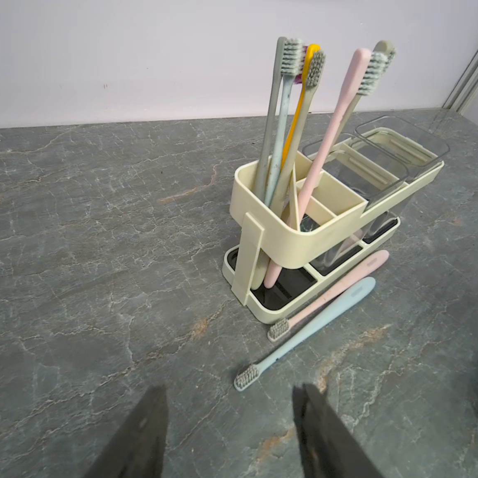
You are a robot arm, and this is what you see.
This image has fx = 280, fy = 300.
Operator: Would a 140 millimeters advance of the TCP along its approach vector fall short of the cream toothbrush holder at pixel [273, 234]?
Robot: no
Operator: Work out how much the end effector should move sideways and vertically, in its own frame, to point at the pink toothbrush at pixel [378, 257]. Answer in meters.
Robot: 0.174 meters right; 0.068 meters down
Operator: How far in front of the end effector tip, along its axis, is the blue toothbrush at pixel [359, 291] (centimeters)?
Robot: ~17.3 centimeters
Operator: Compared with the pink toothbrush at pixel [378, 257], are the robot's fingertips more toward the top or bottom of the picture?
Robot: bottom
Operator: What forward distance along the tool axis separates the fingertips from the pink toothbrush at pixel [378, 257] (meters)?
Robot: ~0.216 meters
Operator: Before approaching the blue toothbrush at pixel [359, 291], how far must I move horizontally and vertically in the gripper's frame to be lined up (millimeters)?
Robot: 137 millimeters right; 82 millimeters down
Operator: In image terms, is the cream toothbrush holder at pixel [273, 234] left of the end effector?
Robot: no
